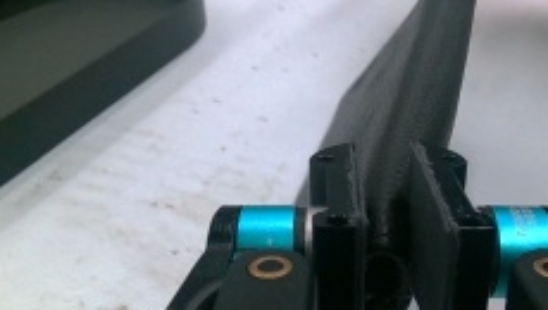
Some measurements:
[request] What depth would a depth sensor at the camera report for the point at [427, 225]?
A) 0.089 m
B) 0.185 m
[reply] A
[request] What depth would a depth sensor at the camera report for the point at [225, 53]?
A) 0.180 m
B) 0.348 m
[reply] B
[request] What depth would a depth sensor at the camera report for the long black soft sleeve @ [418, 77]?
A) 0.053 m
B) 0.094 m
C) 0.167 m
[reply] C
[request] What depth would a depth sensor at the camera report for the black oval tray @ [10, 41]?
A) 0.086 m
B) 0.749 m
C) 0.177 m
D) 0.364 m
[reply] D
[request] What depth would a depth sensor at the camera report for the point at [279, 268]?
A) 0.238 m
B) 0.075 m
C) 0.134 m
D) 0.042 m
[reply] B
